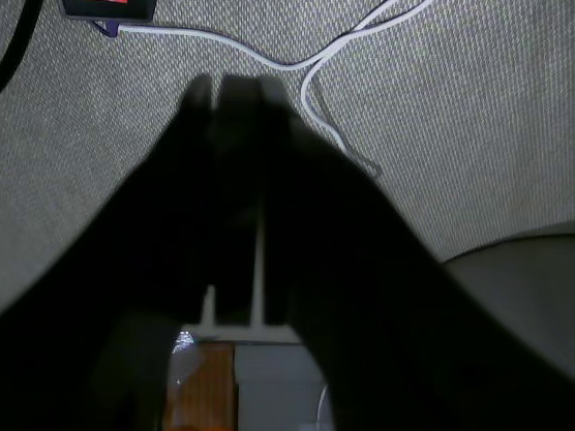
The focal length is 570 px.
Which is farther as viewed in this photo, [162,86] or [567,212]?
[567,212]

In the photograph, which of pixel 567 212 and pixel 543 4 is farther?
pixel 567 212

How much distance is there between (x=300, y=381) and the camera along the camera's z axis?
1447 millimetres

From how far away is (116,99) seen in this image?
30.40 inches

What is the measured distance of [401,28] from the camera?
2.288ft

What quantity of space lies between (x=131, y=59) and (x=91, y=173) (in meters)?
0.253

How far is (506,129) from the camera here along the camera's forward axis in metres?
0.857

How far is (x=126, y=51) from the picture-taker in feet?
2.313

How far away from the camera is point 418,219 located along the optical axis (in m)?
1.041

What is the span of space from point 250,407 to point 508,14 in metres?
1.083

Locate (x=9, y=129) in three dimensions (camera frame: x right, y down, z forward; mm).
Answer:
(-415, -128, 808)

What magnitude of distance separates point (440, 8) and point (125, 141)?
47.8 cm

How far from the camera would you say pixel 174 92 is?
767 millimetres

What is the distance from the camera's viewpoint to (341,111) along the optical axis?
810 mm

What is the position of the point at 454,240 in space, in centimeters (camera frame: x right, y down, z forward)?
(31.1, 4.4, 110.4)

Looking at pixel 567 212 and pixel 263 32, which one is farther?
pixel 567 212

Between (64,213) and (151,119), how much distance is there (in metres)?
0.299

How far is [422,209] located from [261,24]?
1.585 ft

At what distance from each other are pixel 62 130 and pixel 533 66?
2.182ft

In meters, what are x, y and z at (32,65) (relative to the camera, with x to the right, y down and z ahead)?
(-0.339, -0.199, 0.716)

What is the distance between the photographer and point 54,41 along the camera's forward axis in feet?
2.253
